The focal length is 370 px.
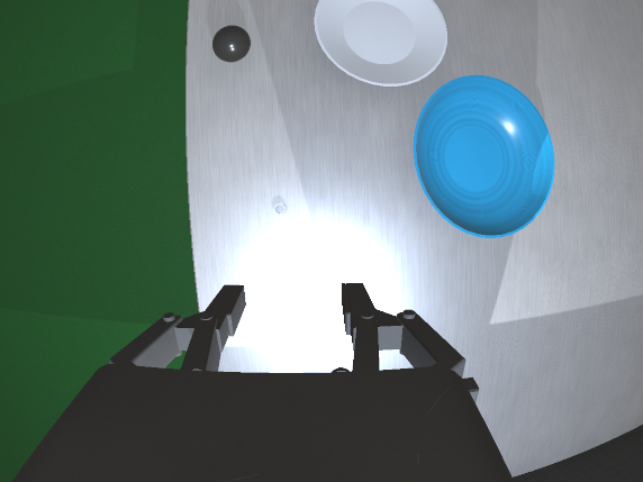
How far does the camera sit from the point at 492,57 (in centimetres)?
39.5

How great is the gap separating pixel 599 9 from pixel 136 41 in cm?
154.7

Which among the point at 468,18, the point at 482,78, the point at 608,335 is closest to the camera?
the point at 482,78

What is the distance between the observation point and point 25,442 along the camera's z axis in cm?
138.1

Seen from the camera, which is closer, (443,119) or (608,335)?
(443,119)

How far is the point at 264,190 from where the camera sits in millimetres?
398

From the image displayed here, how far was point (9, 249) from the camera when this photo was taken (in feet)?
4.228

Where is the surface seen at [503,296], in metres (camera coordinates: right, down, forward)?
(0.229, 0.069, 0.424)

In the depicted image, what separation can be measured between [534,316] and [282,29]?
47.9cm

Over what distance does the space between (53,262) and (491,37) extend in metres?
1.694

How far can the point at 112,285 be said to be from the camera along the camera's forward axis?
4.369ft

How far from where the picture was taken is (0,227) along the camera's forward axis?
1276 mm

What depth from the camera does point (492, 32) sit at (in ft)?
1.284

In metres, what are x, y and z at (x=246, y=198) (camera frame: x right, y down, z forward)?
(-0.082, -0.047, 0.398)

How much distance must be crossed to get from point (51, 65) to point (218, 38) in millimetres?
1530

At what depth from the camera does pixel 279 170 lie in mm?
396

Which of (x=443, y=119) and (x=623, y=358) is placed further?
(x=623, y=358)
